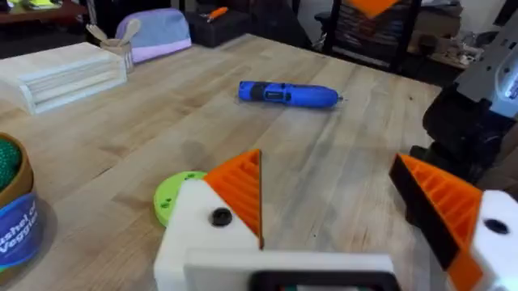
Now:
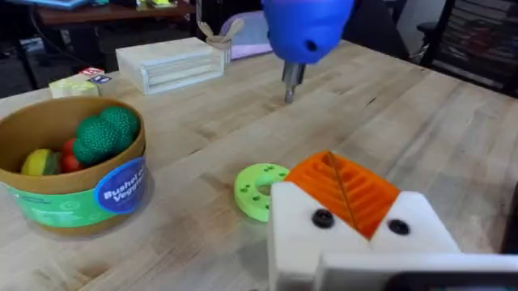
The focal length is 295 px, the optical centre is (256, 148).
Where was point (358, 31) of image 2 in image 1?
[263, 25]
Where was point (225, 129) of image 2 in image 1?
[136, 141]
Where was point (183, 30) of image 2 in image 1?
[76, 33]
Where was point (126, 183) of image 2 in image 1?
[13, 229]
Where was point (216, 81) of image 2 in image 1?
[119, 89]
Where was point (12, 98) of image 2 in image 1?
out of view
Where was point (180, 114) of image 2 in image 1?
[79, 131]
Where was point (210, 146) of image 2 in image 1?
[121, 163]
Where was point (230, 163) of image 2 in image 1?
[146, 178]
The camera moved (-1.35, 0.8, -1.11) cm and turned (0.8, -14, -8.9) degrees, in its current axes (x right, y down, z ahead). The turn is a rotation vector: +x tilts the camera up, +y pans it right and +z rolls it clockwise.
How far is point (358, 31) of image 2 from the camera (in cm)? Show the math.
Same point in image 1: (263, 25)
Lens distortion: small
With the camera's turn undone = (263, 25) rotated by (-0.8, 14, 8.9) degrees = (356, 33)
Disparity in x = 356 - 358 = -2 px, too small to triangulate
Estimated depth ≈ 168.0 cm
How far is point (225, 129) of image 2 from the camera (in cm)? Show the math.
Same point in image 1: (136, 141)
Lens distortion: small
With the camera's turn undone = (136, 141) rotated by (-0.8, 14, 8.9) degrees = (216, 134)
Disparity in x = 216 - 225 = -9 px, too small to triangulate
Estimated depth ≈ 49.4 cm
